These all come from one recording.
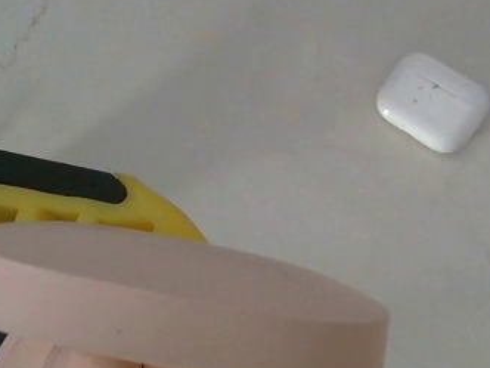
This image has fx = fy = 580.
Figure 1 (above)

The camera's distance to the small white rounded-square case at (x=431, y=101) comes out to 319 millimeters.
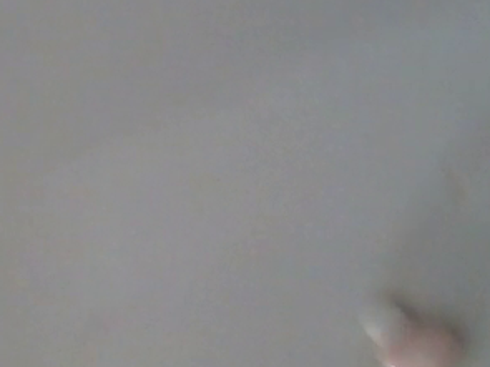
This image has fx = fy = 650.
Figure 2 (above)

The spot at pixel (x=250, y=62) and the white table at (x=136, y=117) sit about 47 millimeters from each other.
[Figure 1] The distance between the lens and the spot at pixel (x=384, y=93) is 332 millimeters.
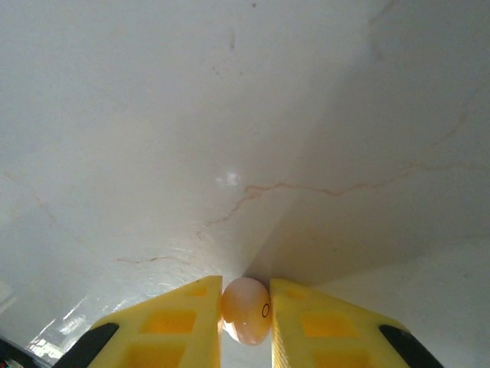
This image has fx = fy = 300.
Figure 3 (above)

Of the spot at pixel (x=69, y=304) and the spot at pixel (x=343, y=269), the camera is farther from the spot at pixel (x=69, y=304).
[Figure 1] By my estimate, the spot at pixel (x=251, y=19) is 393 millimeters from the camera.
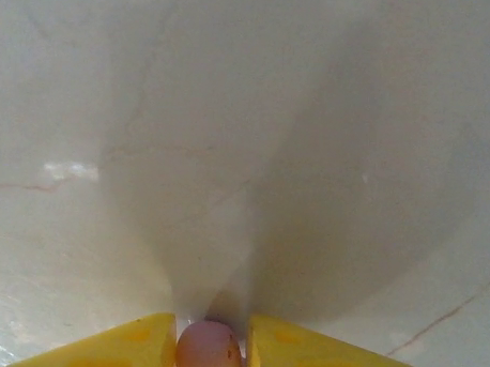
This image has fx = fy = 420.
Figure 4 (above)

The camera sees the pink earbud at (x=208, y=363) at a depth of 89 millimeters.
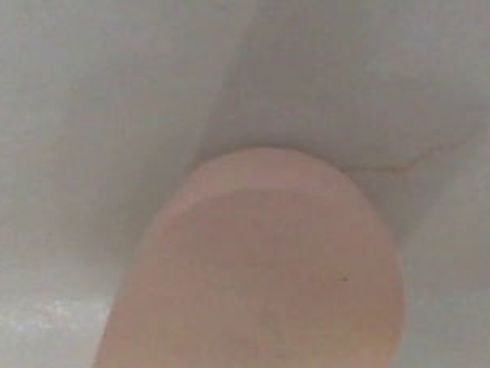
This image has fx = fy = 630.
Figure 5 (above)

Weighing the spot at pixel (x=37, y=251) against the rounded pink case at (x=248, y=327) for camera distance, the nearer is the rounded pink case at (x=248, y=327).
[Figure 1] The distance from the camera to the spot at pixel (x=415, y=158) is 337 millimeters.
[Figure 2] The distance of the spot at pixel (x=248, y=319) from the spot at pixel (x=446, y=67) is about 100 millimeters.
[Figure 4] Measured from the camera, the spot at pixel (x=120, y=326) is 80 millimeters away.
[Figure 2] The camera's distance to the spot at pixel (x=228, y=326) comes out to 230 millimeters.
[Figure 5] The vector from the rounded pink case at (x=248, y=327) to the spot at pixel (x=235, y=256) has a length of 11 millimeters.
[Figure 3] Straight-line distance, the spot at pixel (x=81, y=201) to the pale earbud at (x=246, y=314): 78 millimeters.
